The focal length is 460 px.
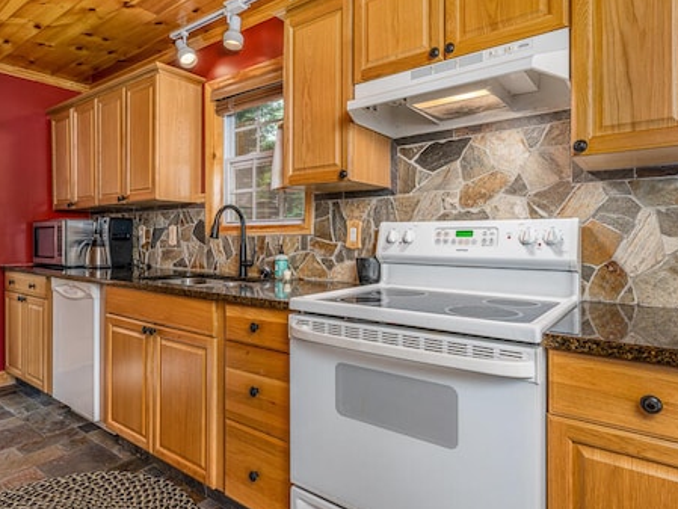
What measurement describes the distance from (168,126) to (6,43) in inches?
55.2

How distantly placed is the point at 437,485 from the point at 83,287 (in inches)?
88.6

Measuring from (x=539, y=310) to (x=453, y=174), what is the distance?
2.49ft

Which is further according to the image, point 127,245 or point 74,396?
point 127,245

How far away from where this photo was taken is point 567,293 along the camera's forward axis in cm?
159

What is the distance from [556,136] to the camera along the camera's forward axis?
168 centimetres

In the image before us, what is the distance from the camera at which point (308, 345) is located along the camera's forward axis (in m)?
1.54

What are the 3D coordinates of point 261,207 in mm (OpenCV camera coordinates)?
(-478, -293, 2809)

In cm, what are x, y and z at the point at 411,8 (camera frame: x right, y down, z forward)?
(27, -92, 167)

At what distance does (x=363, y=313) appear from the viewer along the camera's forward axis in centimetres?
137

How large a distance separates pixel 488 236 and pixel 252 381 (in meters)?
1.07

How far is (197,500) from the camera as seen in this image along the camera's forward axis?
205cm

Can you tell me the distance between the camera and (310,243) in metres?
2.44

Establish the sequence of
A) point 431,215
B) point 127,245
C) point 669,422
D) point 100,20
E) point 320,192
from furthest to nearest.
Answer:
point 127,245 → point 100,20 → point 320,192 → point 431,215 → point 669,422

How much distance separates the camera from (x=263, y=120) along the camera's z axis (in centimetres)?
281

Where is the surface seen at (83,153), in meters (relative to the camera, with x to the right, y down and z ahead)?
(-1.91, -0.76, 3.36)

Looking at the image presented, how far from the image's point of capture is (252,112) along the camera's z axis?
286cm

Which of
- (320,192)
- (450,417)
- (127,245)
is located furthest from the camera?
(127,245)

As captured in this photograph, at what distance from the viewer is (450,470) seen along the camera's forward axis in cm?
123

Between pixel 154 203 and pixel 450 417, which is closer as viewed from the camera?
pixel 450 417

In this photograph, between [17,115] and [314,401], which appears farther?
[17,115]

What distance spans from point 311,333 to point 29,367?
2.74 m

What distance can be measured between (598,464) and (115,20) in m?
3.30
